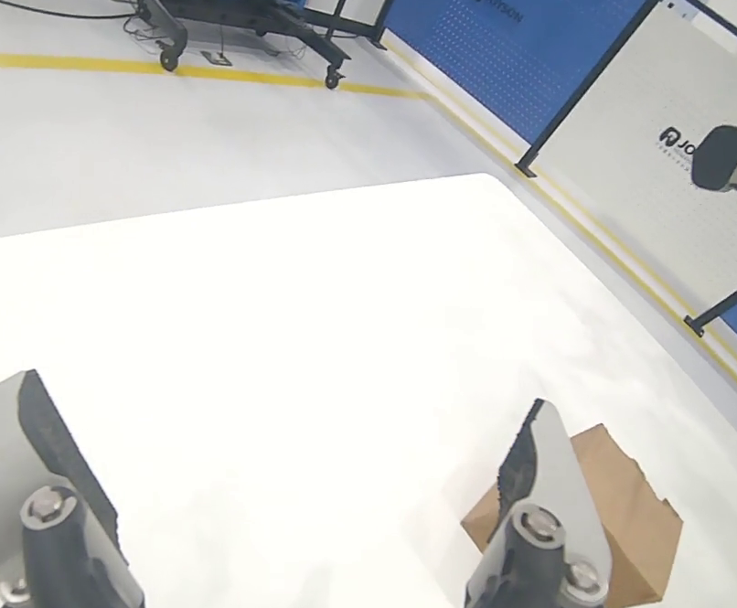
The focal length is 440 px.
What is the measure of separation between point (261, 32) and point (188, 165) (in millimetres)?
1533

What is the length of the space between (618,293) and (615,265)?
1.157ft

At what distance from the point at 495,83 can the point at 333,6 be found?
1.190 meters

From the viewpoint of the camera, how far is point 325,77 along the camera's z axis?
8.453 feet

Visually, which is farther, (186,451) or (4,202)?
(4,202)

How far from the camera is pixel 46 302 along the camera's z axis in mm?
229

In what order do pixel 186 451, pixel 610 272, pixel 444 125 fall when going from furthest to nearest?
pixel 444 125
pixel 610 272
pixel 186 451

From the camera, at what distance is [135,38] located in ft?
6.355

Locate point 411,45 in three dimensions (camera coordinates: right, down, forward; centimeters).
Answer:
(29.5, -187.0, 355.9)

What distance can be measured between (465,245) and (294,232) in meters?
0.244

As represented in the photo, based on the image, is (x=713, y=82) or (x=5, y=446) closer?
(x=5, y=446)

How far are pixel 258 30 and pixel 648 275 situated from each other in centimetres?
261.2

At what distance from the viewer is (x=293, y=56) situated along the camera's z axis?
2.661 meters

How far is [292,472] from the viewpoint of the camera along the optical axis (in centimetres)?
24.3

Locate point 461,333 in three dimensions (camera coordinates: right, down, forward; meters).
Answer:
(0.088, 0.029, 0.435)

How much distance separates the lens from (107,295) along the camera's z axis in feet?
0.835

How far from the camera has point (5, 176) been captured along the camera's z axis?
1.045 metres

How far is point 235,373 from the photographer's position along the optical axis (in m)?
0.268

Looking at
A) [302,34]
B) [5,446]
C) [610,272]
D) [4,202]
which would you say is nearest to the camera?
[5,446]

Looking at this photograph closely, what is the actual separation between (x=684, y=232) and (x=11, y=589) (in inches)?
129.35

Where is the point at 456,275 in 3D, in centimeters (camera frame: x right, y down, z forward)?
(9.4, -2.9, 50.4)

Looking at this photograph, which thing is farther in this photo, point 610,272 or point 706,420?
point 610,272

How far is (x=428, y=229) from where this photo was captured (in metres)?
0.540
